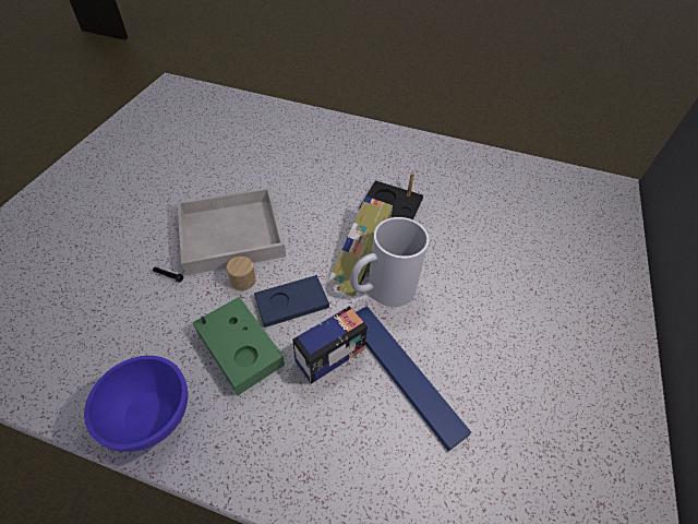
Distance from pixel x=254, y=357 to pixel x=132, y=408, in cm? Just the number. 15
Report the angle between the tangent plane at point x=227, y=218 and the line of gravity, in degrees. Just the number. 90
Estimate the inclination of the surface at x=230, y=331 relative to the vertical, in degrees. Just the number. 90
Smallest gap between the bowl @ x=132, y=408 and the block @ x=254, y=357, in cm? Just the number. 4
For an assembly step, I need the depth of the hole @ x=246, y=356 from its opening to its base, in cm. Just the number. 1
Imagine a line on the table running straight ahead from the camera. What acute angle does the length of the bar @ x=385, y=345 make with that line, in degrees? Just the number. 37
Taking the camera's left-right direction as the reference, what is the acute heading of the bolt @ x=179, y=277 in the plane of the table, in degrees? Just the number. 21
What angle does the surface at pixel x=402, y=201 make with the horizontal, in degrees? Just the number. 1
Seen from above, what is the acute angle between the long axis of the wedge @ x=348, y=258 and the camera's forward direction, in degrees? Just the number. 22
